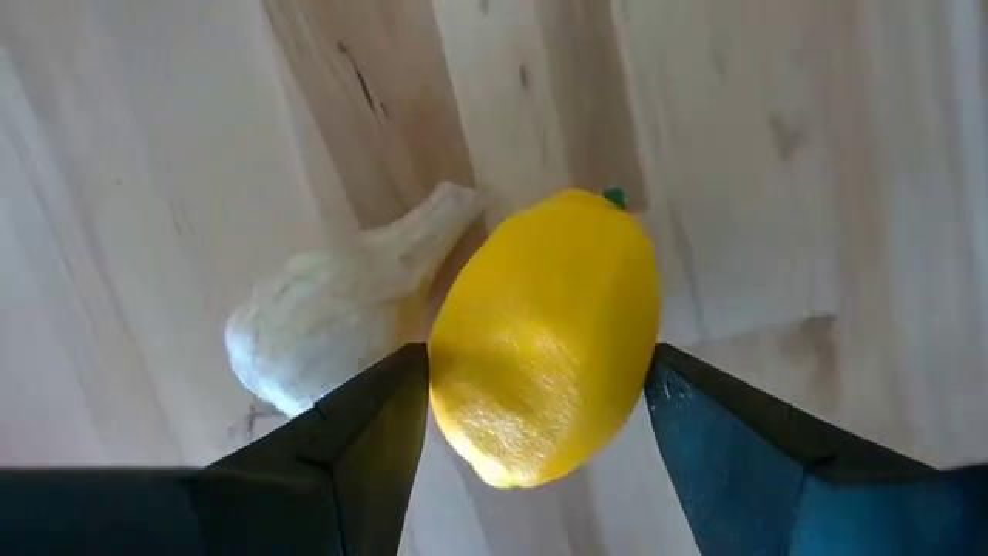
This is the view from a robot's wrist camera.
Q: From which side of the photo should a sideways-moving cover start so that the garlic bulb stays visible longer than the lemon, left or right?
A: Right.
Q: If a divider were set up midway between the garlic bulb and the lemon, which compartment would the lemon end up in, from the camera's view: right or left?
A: Right.
